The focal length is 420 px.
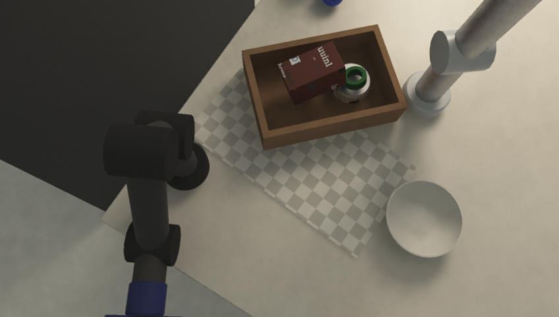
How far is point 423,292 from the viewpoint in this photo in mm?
816

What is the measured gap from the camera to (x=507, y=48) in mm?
989

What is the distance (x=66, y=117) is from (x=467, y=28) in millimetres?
940

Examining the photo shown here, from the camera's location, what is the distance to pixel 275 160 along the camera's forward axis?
884mm

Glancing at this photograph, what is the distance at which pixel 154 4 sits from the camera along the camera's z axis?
1.163m

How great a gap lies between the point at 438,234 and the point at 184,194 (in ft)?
1.698

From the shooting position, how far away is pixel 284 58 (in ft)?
3.017

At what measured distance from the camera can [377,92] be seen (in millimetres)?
937

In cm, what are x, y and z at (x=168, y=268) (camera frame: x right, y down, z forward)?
(-42.6, 42.1, 160.7)

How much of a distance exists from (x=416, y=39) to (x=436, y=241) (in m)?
0.469

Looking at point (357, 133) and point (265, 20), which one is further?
point (265, 20)

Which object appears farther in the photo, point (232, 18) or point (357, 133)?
point (232, 18)

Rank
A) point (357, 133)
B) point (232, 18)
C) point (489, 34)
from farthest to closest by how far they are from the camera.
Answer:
point (232, 18), point (357, 133), point (489, 34)

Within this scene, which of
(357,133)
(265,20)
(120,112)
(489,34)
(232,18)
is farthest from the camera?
(232,18)

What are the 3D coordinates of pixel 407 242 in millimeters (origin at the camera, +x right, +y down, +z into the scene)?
(254, 166, 829)

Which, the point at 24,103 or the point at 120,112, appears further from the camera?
the point at 120,112

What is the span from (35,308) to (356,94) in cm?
142.8

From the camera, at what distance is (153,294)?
2.320 ft

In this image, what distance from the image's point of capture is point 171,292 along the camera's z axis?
1582mm

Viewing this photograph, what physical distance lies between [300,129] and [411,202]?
0.900 feet

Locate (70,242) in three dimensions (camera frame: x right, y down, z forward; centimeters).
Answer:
(-81.0, 32.3, 162.3)

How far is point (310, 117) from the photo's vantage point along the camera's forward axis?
91.3 cm

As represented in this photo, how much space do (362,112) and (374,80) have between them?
5.58 inches
